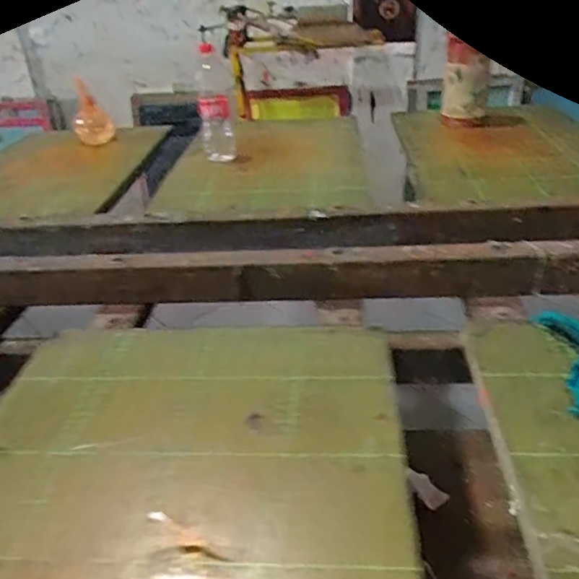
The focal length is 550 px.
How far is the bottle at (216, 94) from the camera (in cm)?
116.6
